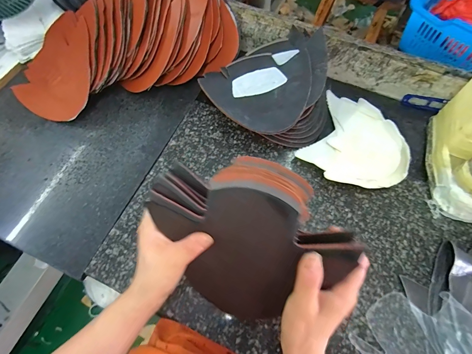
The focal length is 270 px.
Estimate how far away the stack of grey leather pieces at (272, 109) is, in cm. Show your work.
Edge pixels: (198, 81), (326, 81)
Real span ~ 23.1 cm
Span in pixels = 326 - 198 = 128 px
Distance = focal length * real span / span in pixels = 270 * 23.1 / 128 = 48.7 cm
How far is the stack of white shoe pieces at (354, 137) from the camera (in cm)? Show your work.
Edge pixels: (327, 90), (402, 180)
Real span ~ 20.7 cm
Span in pixels = sqrt((402 - 327)**2 + (180 - 90)**2) = 117 px
Distance = focal length * real span / span in pixels = 270 * 20.7 / 117 = 47.8 cm
